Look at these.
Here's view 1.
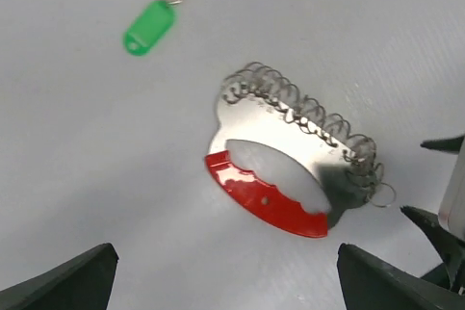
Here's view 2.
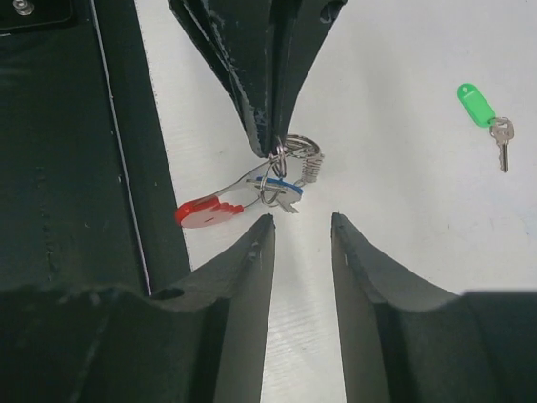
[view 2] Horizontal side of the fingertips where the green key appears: right
